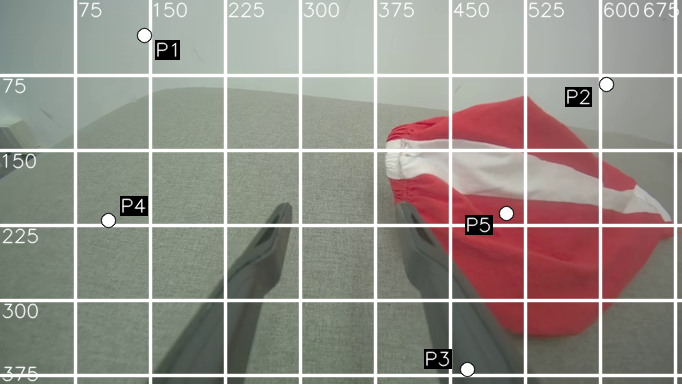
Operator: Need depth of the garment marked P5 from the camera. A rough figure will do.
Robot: Estimated at 162 mm.
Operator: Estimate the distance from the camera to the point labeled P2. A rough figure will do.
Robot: Close to 557 mm.
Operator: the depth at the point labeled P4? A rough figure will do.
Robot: Around 193 mm.
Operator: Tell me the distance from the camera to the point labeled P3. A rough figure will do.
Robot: Looks like 55 mm.
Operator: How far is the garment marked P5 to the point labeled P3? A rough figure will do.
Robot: About 136 mm.
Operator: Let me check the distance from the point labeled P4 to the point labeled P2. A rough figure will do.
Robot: approx 916 mm
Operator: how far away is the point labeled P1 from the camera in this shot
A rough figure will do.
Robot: The camera is 550 mm from the point labeled P1.
